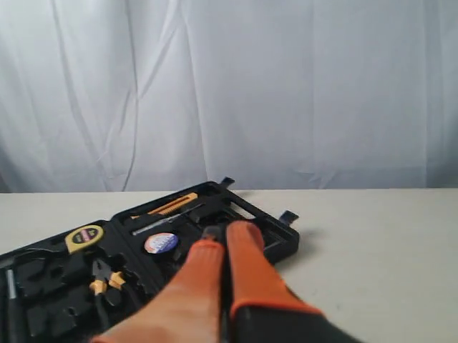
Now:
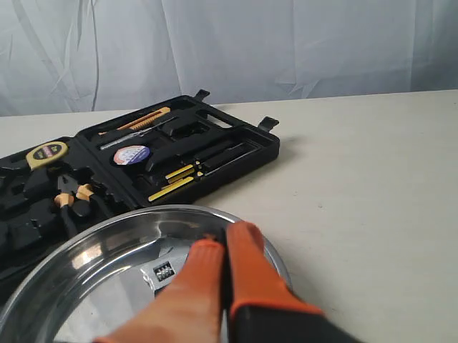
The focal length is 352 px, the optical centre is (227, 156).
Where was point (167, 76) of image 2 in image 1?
[195, 161]
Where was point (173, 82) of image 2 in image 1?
[200, 166]
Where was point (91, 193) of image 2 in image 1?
[123, 281]
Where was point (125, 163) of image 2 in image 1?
[155, 251]
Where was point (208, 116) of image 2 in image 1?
[232, 203]
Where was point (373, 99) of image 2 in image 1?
[390, 195]
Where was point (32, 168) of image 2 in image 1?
[70, 252]
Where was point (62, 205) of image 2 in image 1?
[96, 293]
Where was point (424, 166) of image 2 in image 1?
[439, 271]
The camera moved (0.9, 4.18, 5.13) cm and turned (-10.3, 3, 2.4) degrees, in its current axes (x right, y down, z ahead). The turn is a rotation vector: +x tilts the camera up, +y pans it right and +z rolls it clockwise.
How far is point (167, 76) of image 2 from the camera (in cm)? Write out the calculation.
Match in image 1: (195, 161)
Lens distortion: small
Corrected for the turn = (195, 161) rotated by (10.3, -3, -2.4) degrees = (175, 99)
Shift in y = 99 - 76 = 23 px
Pixels from centre = 99 - 156 = -57 px
Depth = (focal length * move down - pixels from centre * move ahead) / shift = (352 * 4.18 - (-57) * 5.13) / 23 = (1471.36 - (-292.41)) / 23 = 1763.77 / 23 = 76.7 cm
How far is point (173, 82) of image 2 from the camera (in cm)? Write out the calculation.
Match in image 1: (200, 166)
Lens distortion: small
Corrected for the turn = (200, 166) rotated by (10.3, -3, -2.4) degrees = (180, 104)
Shift in y = 104 - 82 = 22 px
Pixels from centre = 104 - 156 = -52 px
Depth = (focal length * move down - pixels from centre * move ahead) / shift = (352 * 4.18 - (-52) * 5.13) / 22 = (1471.36 - (-266.76)) / 22 = 1738.12 / 22 = 79.0 cm
